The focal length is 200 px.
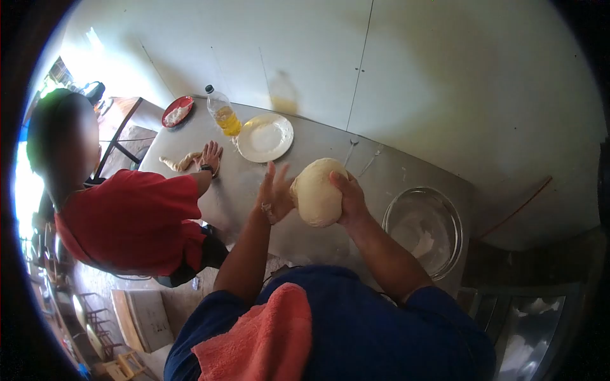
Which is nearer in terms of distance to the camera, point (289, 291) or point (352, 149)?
point (289, 291)

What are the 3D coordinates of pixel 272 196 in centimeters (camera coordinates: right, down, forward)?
(-9.6, 2.0, 43.8)

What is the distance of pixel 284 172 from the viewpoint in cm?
50.1

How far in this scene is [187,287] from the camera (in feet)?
4.327

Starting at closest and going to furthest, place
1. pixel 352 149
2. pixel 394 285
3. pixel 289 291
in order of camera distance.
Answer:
pixel 289 291
pixel 394 285
pixel 352 149

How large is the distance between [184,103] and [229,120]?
1.756ft

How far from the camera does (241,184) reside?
0.810m

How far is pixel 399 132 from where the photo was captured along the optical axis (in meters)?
0.677

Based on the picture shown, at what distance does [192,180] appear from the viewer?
1.586ft

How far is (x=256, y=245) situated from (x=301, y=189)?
0.162 m

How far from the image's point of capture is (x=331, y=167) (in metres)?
0.368

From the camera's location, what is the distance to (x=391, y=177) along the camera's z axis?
31.36 inches

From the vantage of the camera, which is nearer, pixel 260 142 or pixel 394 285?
pixel 394 285

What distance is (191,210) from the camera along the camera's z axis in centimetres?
47.5

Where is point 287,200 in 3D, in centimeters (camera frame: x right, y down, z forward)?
(-7.0, 3.3, 49.2)

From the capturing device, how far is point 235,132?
823mm

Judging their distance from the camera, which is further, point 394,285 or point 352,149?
point 352,149

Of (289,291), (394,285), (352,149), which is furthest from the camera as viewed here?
(352,149)

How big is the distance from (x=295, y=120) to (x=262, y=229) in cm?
57.7

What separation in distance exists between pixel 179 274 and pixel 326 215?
615mm

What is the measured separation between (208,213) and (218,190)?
125 millimetres

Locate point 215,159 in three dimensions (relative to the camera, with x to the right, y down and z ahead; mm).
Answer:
(-445, -127, 785)

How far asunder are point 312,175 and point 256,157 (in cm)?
50.9
